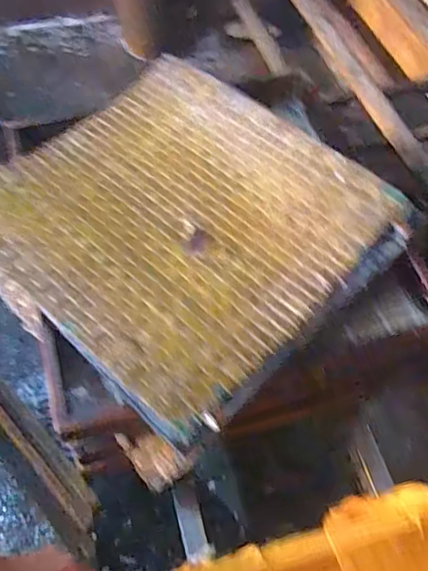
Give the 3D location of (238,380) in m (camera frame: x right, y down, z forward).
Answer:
(0.030, 0.114, 0.630)

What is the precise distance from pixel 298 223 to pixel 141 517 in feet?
3.021

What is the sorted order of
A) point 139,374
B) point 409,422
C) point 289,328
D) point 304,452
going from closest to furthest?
point 139,374
point 289,328
point 304,452
point 409,422

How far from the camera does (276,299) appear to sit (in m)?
0.711

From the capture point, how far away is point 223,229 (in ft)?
2.479

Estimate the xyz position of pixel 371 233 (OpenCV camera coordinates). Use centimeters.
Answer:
(22.4, -7.3, 75.2)

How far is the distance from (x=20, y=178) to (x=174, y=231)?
234mm

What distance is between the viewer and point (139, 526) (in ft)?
4.295

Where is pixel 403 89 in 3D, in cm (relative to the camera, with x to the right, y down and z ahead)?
(58.5, -60.6, 164.3)

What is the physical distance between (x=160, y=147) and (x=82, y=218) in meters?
0.187

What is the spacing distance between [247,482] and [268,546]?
64.6 centimetres

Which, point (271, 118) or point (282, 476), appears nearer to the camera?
point (271, 118)

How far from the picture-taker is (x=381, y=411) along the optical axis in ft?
5.176

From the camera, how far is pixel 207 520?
4.319 feet

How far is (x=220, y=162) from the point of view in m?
0.817

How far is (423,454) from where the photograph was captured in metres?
1.575

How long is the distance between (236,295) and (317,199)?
8.02 inches

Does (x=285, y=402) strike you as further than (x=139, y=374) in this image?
Yes

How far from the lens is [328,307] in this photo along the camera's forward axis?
0.690 meters

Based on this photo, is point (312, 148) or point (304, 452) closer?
point (312, 148)

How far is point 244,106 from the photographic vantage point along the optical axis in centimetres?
85.7

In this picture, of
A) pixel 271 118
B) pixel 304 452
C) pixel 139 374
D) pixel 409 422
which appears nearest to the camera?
pixel 139 374

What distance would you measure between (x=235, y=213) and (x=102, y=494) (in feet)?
2.976
